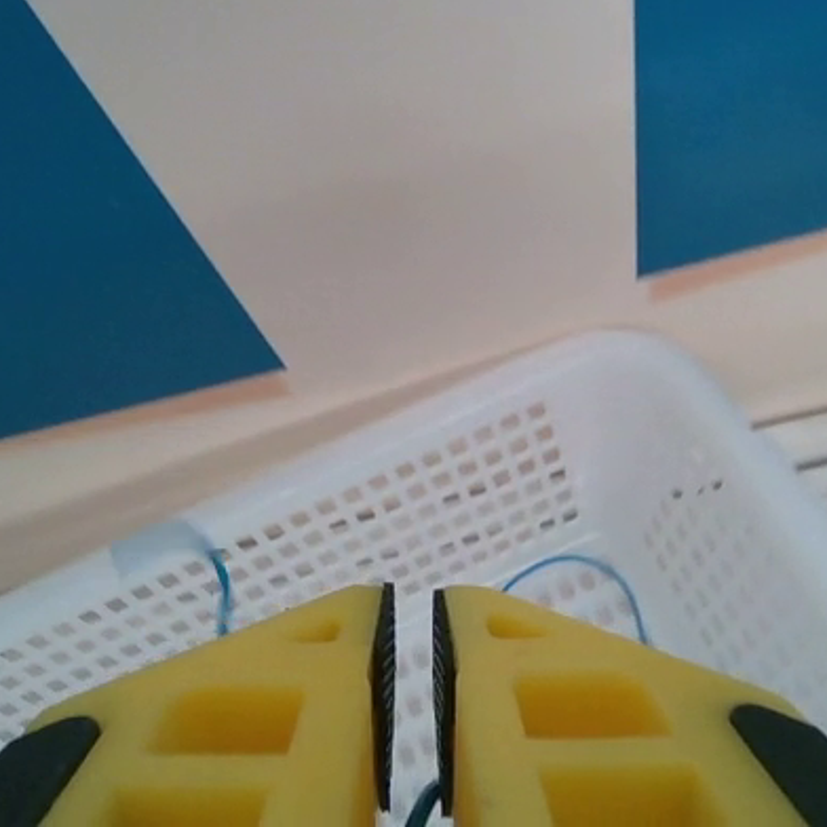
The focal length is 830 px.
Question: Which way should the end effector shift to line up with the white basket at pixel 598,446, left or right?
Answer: right

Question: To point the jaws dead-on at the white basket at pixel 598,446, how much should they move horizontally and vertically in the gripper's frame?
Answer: right 72 mm, down 107 mm

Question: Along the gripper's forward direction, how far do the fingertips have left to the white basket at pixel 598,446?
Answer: approx. 193 mm

